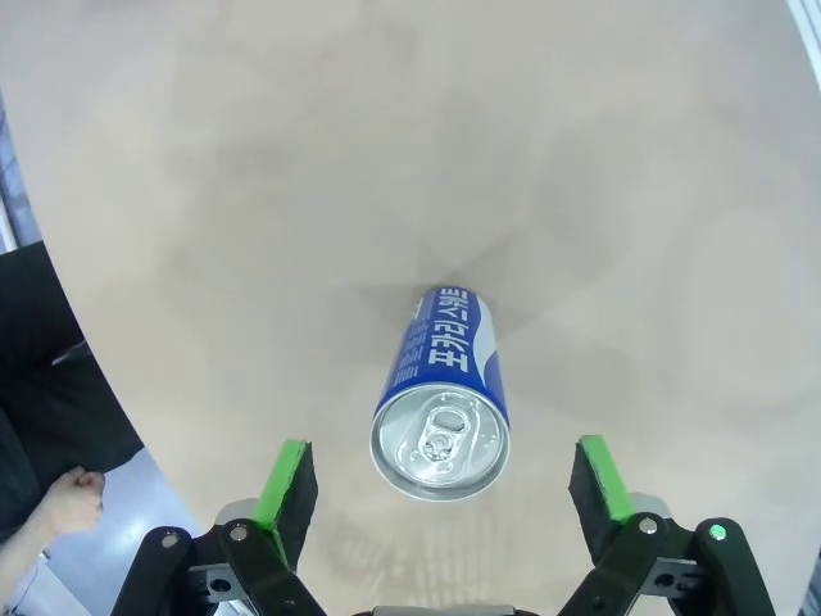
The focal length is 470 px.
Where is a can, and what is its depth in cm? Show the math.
Position in the image: (440, 429)
Edges: (382, 393), (503, 393)
Size in the image = 503 - 382 = 121 px
Physical size ≈ 4.4 cm
Depth = focal length * physical size / size in the image = 470 * 4.4 / 121 = 17.1 cm
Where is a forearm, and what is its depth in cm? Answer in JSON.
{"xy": [35, 533], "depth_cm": 43.8}
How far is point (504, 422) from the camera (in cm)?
15.8
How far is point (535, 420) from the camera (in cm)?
30.1
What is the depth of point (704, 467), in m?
0.301
